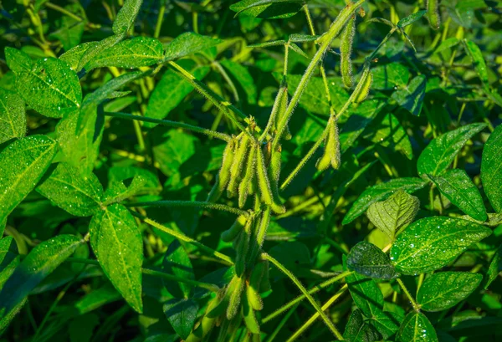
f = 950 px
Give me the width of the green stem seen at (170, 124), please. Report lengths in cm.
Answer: about 0.3 cm
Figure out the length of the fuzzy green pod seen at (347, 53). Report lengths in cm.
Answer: about 4.8 cm
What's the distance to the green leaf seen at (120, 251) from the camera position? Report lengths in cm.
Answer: about 59.6 cm
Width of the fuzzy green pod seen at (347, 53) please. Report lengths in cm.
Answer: about 0.8 cm
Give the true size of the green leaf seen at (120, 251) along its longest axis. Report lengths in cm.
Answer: about 6.9 cm
